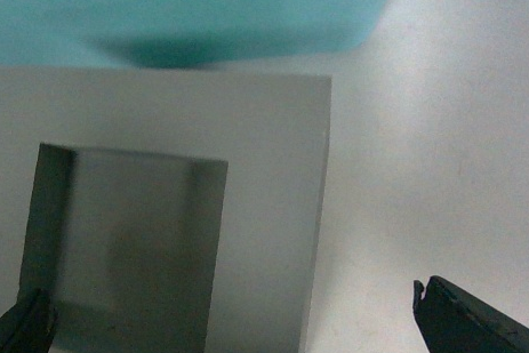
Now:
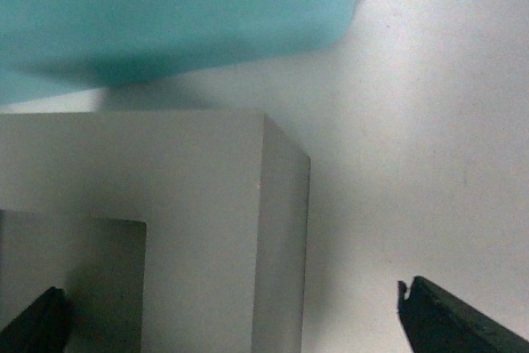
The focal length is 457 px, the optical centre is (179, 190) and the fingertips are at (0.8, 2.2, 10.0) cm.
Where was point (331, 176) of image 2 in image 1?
[345, 160]
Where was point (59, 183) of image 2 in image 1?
[150, 127]
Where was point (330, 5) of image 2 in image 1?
[365, 11]
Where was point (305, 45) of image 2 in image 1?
[332, 46]
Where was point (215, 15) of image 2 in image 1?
[269, 9]
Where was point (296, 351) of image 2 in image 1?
[308, 305]
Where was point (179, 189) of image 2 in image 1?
[258, 135]
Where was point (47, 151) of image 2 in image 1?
[142, 100]
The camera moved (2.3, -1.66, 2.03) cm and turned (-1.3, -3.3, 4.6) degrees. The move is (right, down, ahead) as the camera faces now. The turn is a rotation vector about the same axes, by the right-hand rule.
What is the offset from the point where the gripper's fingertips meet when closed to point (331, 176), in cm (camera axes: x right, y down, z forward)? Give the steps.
Match in image 1: (345, 160)
Lens distortion: small
With the camera's turn undone = (345, 160) rotated by (1.3, 3.3, -4.6) degrees = (372, 134)
Disparity in y = 134 - 176 = -42 px
Pixels from centre = 134 - 190 = -56 px
Depth = (focal length * move down - pixels from centre * move ahead) / disparity = (457 * (-1.66) - (-56) * 2.03) / (-42) = (-758.62 - (-113.68)) / (-42) = -644.94 / (-42) = 15.4 cm
Right of the camera = (x - centre x) * depth / focal length = (331 - 179) * 15.4 / 457 = 5.1 cm
Down from the camera = (y - centre y) * depth / focal length = (176 - 190) * 15.4 / 457 = -0.5 cm
Offset = (right, down, depth) - fingertips = (5.1, -0.5, 15.4) - (0.8, 2.2, 10.0) = (4.3, -2.7, 5.4) cm
Would closing now pinch that exact spot? no
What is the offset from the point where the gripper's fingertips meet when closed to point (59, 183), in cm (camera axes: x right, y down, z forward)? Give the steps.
Match in image 1: (150, 127)
Lens distortion: small
With the camera's turn undone = (150, 127) rotated by (1.3, 3.3, -4.6) degrees = (171, 118)
Disparity in x = 171 - 59 = 112 px
Pixels from centre = 171 - 179 = -8 px
Depth = (focal length * move right - pixels from centre * move ahead) / disparity = (457 * 2.3 - (-8) * 2.03) / 112 = (1051.1 - (-16.24)) / 112 = 1067.34 / 112 = 9.5 cm
Right of the camera = (x - centre x) * depth / focal length = (59 - 179) * 9.5 / 457 = -2.5 cm
Down from the camera = (y - centre y) * depth / focal length = (183 - 190) * 9.5 / 457 = -0.1 cm
Offset = (right, down, depth) - fingertips = (-2.5, -0.1, 9.5) - (0.8, 2.2, 10.0) = (-3.3, -2.3, -0.5) cm
Would closing now pinch that exact spot? no
